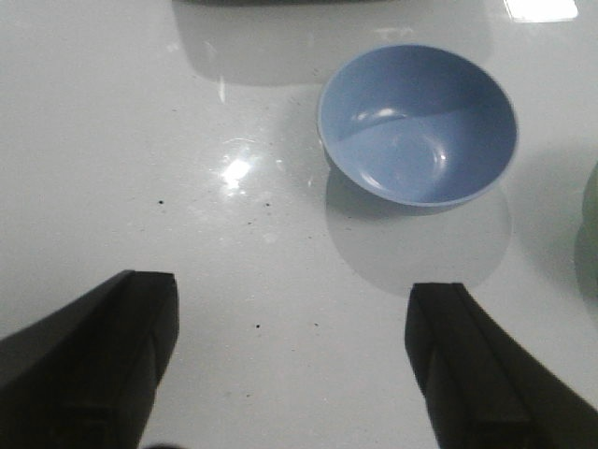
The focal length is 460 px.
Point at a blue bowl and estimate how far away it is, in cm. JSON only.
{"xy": [416, 123], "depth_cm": 36.8}
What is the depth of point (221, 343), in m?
0.29
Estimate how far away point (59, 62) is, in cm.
39.4
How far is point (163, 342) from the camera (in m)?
0.10
